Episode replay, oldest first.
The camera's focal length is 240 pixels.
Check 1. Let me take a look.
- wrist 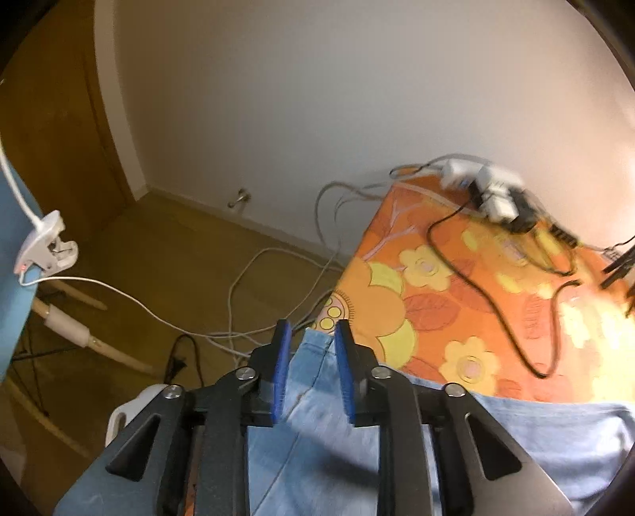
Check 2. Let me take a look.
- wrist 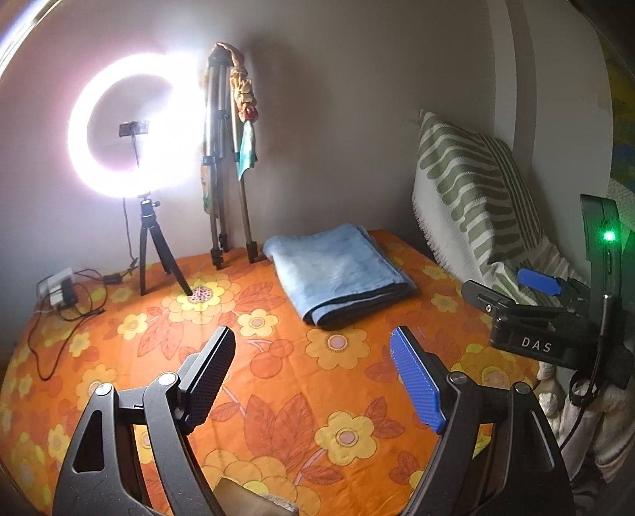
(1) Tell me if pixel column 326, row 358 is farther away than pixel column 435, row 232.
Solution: No.
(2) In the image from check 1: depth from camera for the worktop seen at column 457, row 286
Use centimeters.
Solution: About 22.5 cm.
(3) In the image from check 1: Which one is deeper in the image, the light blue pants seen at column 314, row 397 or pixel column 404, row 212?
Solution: Pixel column 404, row 212.
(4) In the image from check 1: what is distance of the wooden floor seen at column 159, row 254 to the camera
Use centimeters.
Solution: About 75.2 cm.
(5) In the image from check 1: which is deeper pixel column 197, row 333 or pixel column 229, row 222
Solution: Pixel column 229, row 222.
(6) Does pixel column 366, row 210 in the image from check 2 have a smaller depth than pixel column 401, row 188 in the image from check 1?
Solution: No.
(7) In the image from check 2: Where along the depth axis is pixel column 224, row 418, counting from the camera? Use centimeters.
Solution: About 23.5 cm.
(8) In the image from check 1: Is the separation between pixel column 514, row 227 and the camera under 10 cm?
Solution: No.
